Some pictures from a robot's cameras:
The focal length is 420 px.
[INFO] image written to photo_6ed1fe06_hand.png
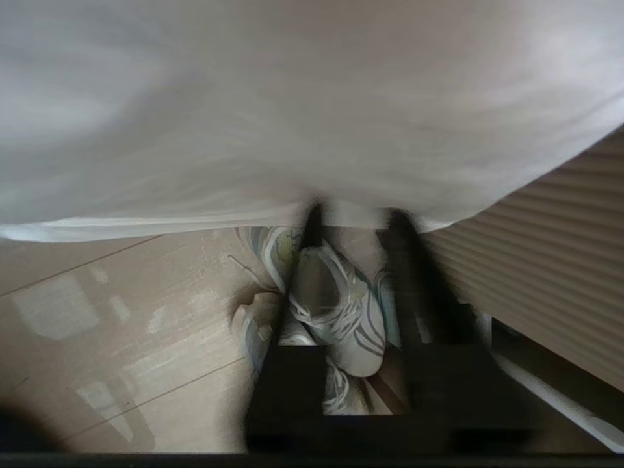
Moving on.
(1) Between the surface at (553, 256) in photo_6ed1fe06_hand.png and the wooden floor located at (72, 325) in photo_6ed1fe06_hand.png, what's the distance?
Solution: 55.6 centimeters
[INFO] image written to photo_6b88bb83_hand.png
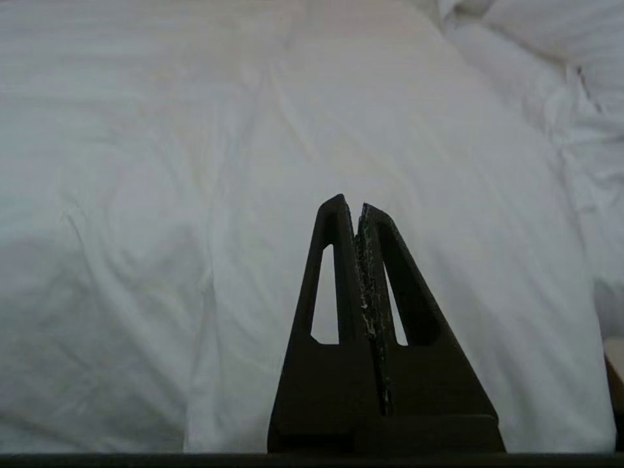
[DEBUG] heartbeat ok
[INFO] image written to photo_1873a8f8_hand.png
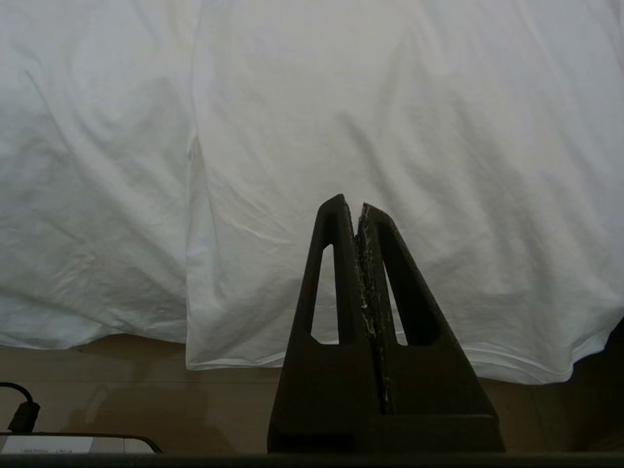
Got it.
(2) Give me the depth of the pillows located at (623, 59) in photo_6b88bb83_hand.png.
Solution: 51.9 centimeters
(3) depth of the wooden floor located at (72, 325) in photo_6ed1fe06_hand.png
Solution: 55.2 centimeters
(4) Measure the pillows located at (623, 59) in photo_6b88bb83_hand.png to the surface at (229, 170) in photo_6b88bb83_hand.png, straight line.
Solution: 51.3 centimeters
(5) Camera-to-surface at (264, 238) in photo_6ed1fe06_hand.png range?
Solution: 50.6 centimeters
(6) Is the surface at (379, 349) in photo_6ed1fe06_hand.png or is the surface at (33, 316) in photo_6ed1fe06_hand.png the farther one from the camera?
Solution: the surface at (379, 349) in photo_6ed1fe06_hand.png
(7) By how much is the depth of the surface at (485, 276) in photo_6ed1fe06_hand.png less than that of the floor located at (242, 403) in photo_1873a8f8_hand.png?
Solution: 34.0 centimeters
